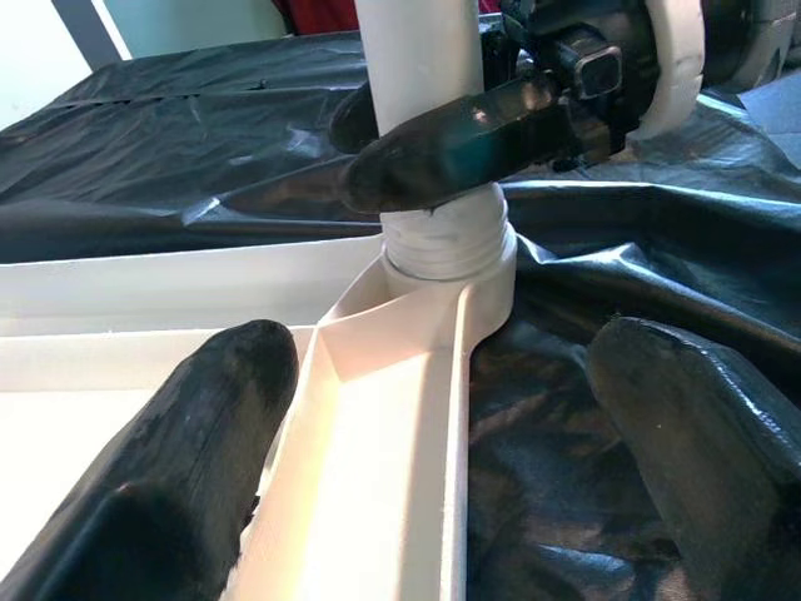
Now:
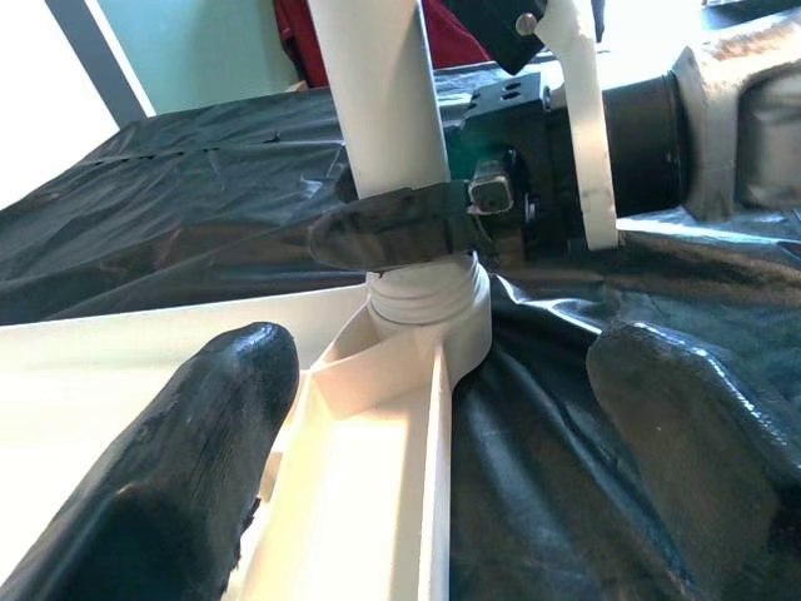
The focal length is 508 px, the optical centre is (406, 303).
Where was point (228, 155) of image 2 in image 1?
[210, 102]
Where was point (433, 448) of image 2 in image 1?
[452, 414]
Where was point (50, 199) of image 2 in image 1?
[16, 143]
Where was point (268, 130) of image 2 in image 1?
[253, 78]
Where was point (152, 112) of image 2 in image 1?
[128, 56]
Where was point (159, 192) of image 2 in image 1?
[136, 138]
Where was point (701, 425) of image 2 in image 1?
on the gripper
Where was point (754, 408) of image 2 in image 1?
on the gripper
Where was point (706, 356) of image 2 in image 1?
on the gripper
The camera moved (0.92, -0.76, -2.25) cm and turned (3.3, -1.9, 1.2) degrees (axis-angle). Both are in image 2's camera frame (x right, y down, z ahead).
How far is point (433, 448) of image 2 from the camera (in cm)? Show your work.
Same point in image 1: (452, 414)
Lens distortion: small
With the camera's turn undone = (452, 414) rotated by (-3.3, 1.9, -1.2) degrees = (473, 444)
Parallax in x = 473 − 433 = 40 px
Pixels from centre = 473 − 406 = 67 px
Depth = (focal length × move right − pixels from centre × move ahead) / parallax = (508 × 0.92 − 67 × (-2.25)) / 40 = (467.36 − (-150.75)) / 40 = 618.11 / 40 = 15.5 cm
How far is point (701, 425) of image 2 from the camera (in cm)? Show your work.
Same point in image 1: it moves with the camera, so can't triangulate
Depth ≈ 7.0 cm
